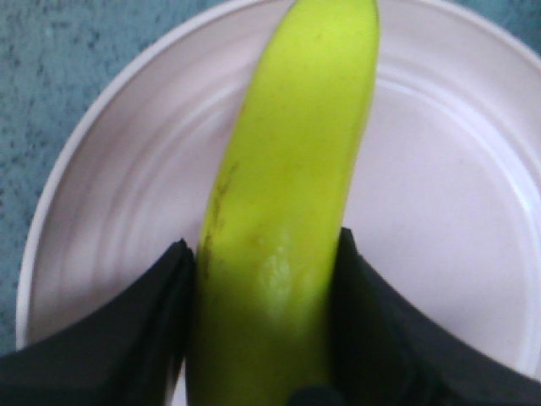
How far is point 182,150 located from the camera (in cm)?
15.1

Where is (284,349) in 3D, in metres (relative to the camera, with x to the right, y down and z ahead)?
(0.003, 0.041, 0.103)

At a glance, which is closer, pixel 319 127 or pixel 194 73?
pixel 319 127

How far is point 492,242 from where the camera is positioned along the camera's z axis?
0.159 meters

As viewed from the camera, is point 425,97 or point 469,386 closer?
point 469,386

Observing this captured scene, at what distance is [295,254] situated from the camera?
0.357 ft

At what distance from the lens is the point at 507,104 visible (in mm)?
155

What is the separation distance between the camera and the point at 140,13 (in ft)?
0.540

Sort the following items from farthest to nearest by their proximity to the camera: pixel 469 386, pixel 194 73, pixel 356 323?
pixel 194 73 → pixel 356 323 → pixel 469 386

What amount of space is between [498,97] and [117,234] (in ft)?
0.480

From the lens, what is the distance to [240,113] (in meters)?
0.131

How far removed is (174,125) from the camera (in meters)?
0.148

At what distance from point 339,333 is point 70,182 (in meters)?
0.090

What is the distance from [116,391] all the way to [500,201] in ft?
0.492

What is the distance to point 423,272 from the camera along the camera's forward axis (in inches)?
6.17

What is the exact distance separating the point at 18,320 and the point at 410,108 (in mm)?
150

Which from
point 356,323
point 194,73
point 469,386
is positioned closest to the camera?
point 469,386

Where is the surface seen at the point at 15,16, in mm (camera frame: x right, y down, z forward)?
(-98, -64, 159)

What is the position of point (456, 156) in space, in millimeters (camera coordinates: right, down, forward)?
(72, -11, 162)

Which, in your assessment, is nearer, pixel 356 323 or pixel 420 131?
pixel 356 323

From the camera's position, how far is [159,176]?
14.8 cm

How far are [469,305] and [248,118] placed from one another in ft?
0.355

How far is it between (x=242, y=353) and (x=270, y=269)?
21mm
